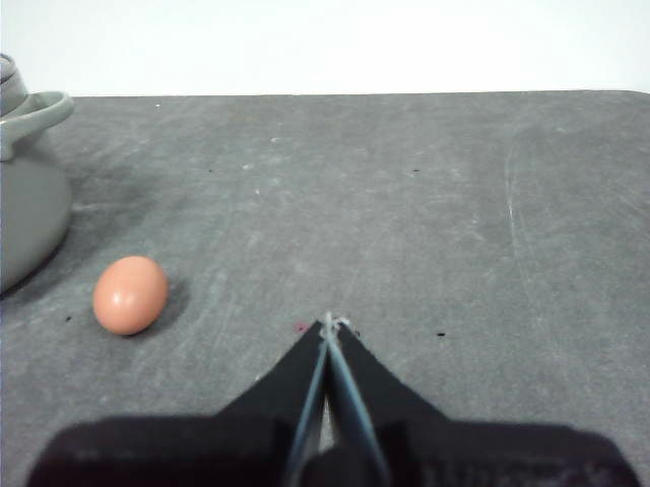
Operator: Tell me: the spot at pixel <581, 255> or the spot at pixel <171, 362>, which is nearer the camera?
Robot: spot at pixel <171, 362>
Operator: Tell me: the spot at pixel <586, 28> or the spot at pixel <612, 207>, which is nearer the camera?
Robot: spot at pixel <612, 207>
Operator: Tell me: the spot at pixel <565, 338> or the spot at pixel <482, 245>, which is nearer the camera?
Robot: spot at pixel <565, 338>
